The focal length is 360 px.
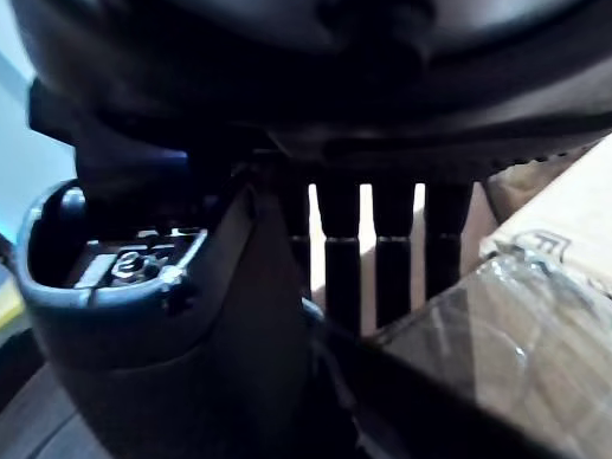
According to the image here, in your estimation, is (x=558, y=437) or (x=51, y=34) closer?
(x=51, y=34)

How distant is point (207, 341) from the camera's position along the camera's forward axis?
0.053 metres

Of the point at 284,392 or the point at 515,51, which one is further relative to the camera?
the point at 284,392

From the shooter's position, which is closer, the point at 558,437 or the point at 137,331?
the point at 137,331

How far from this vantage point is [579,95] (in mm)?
52

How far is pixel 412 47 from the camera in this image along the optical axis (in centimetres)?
4.7

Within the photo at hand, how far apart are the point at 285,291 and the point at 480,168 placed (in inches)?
1.76

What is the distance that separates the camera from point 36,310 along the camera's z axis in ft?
0.173

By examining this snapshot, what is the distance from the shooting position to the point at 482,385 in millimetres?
83

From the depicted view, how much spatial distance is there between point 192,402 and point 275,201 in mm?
36

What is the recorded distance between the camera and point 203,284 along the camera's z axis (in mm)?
53

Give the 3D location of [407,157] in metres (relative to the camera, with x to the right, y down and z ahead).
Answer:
(0.018, -0.013, 0.063)

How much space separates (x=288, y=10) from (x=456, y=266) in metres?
0.088

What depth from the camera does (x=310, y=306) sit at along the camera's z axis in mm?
86

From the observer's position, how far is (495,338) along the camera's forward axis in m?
0.091

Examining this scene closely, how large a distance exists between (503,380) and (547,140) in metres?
0.058

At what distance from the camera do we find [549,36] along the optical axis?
1.75 inches

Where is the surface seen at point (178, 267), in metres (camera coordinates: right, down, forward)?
(-0.018, 0.005, 0.052)

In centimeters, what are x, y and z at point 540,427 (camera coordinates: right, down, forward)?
(5.1, 4.3, 7.3)

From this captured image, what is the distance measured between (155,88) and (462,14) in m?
0.041

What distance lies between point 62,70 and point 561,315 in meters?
0.116
